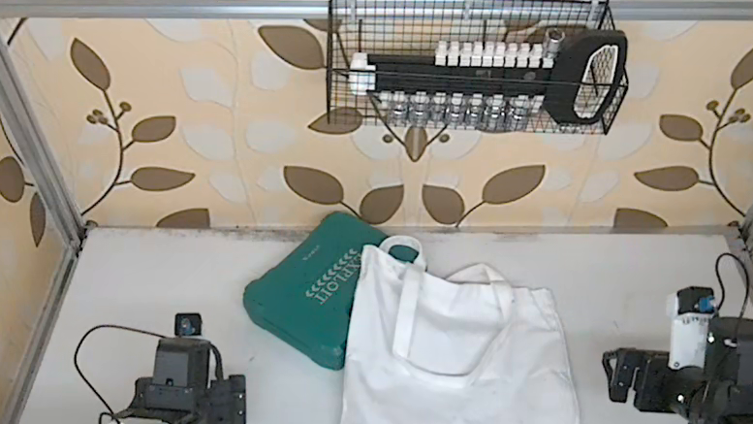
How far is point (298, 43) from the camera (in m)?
0.981
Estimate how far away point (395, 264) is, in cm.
107.5
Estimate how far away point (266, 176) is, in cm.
118.4
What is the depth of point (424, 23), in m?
0.941
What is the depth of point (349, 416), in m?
0.965
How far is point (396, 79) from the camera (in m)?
0.864
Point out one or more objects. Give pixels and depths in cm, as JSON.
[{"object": "white printed tote bag", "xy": [460, 383], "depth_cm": 99.3}, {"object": "green plastic tool case", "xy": [303, 300], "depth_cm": 107.0}, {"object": "black socket bit set", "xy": [580, 77], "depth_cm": 85.1}]
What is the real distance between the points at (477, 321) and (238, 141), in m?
0.468
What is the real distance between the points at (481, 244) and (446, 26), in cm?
39.6
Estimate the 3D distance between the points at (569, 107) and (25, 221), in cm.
84.5
